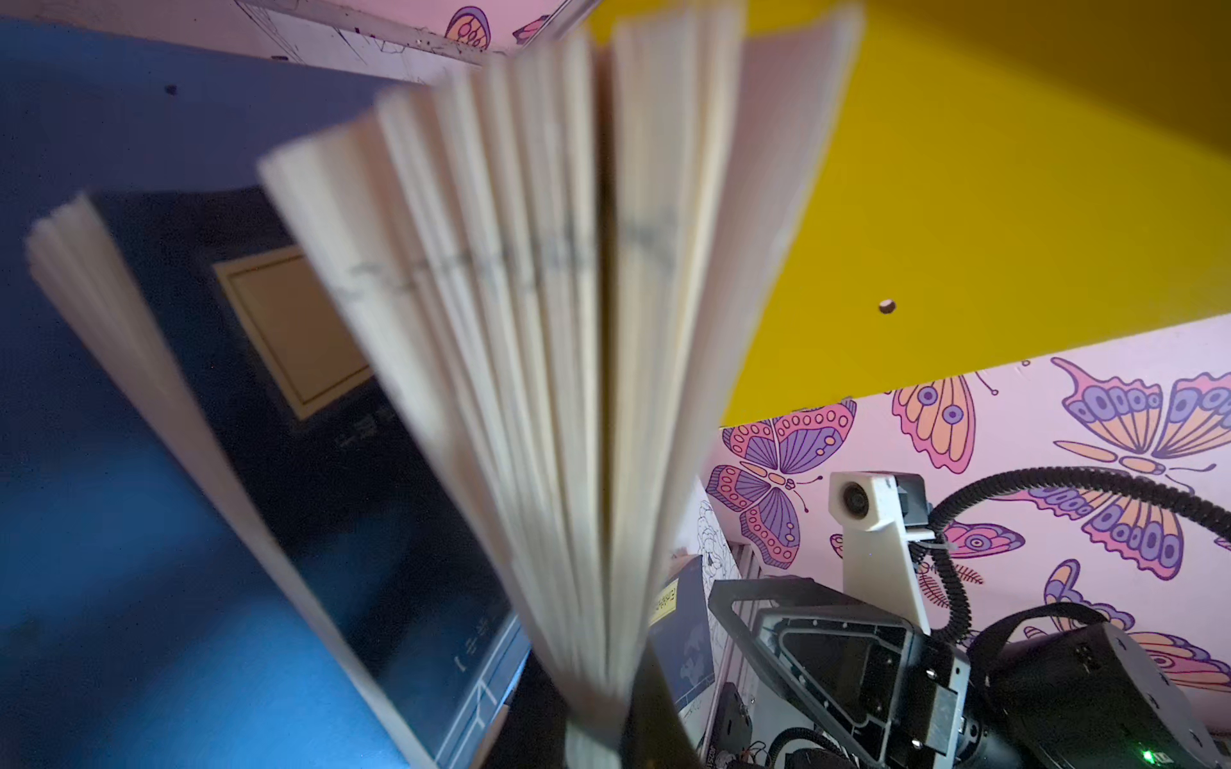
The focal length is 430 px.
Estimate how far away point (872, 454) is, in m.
0.557
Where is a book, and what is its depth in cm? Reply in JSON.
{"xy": [177, 279], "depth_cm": 7.3}
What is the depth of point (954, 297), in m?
0.168
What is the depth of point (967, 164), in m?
0.152
